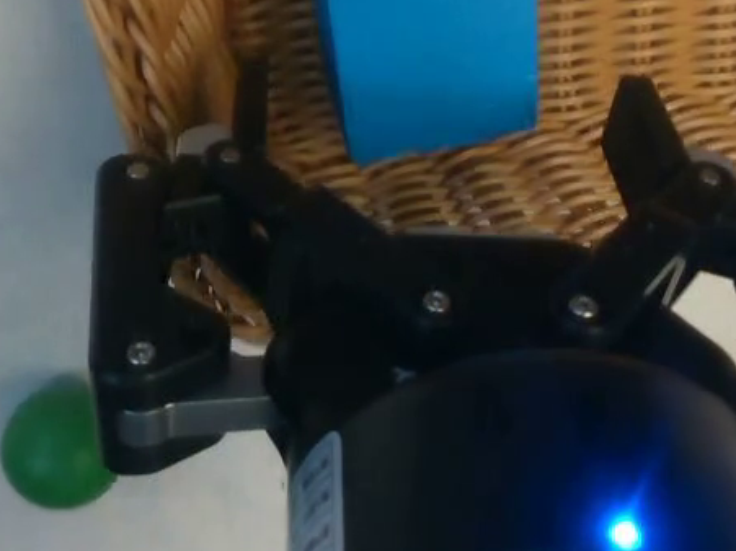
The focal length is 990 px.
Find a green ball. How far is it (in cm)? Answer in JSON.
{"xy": [51, 449], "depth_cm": 33.3}
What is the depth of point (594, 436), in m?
0.111
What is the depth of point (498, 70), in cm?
24.9
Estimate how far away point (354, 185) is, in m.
0.312
